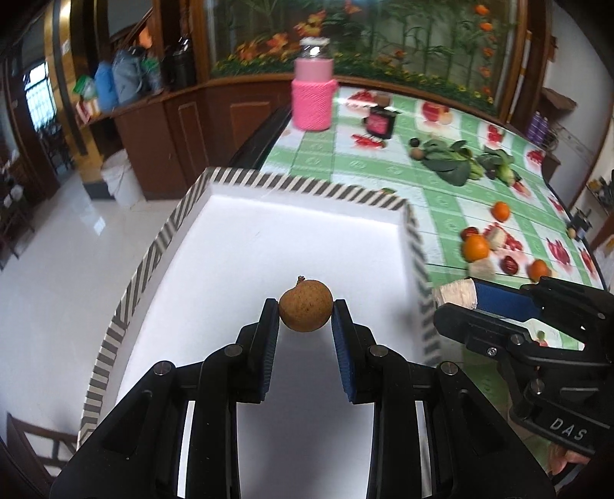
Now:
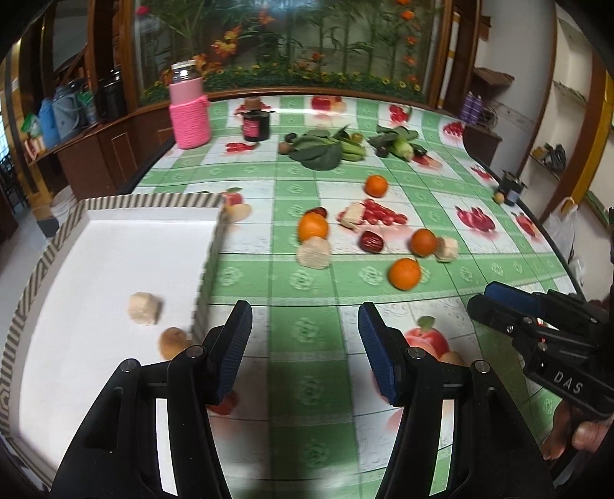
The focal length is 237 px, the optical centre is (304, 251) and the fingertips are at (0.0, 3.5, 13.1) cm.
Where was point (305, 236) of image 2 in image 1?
[479, 255]
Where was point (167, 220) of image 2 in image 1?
[333, 213]
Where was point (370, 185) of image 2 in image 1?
[498, 211]
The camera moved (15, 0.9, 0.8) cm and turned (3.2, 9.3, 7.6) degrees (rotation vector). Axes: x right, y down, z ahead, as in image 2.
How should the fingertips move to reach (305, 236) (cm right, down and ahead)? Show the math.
Same point in image 1: (479, 255)
Lens distortion: too large to triangulate
Estimated depth ≈ 23.1 cm
Right of the camera = (x - centre x) · depth / focal length = (305 - 304) · 23.1 / 237 = 0.1 cm
Down from the camera = (y - centre y) · depth / focal length = (236 - 251) · 23.1 / 237 = -1.5 cm
Offset = (right, down, depth) - fingertips = (0.1, -1.5, 23.1) - (0.0, 3.5, 13.1) = (0.1, -5.0, 10.0) cm
Would closing now pinch that exact spot? no
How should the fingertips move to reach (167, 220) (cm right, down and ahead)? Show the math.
Same point in image 1: (333, 213)
Lens distortion: too large to triangulate
Estimated depth ≈ 25.0 cm
Right of the camera ≈ -16.5 cm
Down from the camera ≈ -3.6 cm
Offset = (right, down, depth) - fingertips = (-16.5, -3.6, 25.0) - (0.0, 3.5, 13.1) = (-16.5, -7.1, 11.9) cm
Would closing now pinch that exact spot? no
